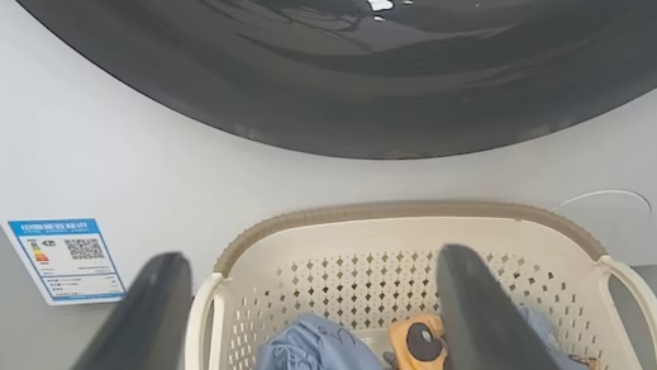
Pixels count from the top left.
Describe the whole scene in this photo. A cream perforated basket with a brownish rim holds bluish-grey fabric and an orange and black object. Behind it is a white surface with a large, dark, glossy round part, which looks like the front of a washing machine or dryer, and a label with a QR code. Two dark, blurry gripper fingers reach in from the bottom of the view.
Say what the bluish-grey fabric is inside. A cream perforated basket
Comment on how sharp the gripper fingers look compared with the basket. The gripper fingers look blurry and out of focus, while the basket is sharper.
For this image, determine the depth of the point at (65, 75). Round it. 15in
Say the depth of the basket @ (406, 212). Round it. 19in
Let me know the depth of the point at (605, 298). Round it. 17in
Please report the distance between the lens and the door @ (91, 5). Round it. 13in
